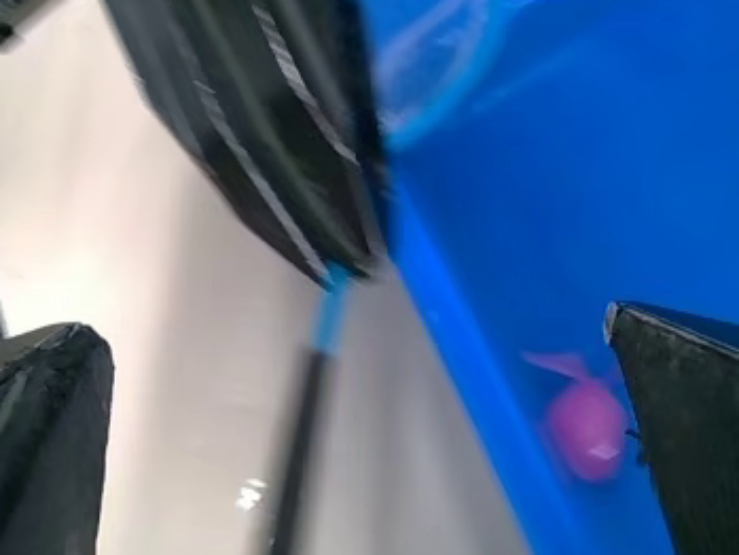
Between the spot at pixel [674, 467] and the spot at pixel [341, 223], the nearer to the camera turns out to be the spot at pixel [674, 467].
The spot at pixel [555, 64] and the spot at pixel [20, 276] are 232 mm apart.
Seen from the camera, the spot at pixel [206, 147] lies at a depth of 130 mm.
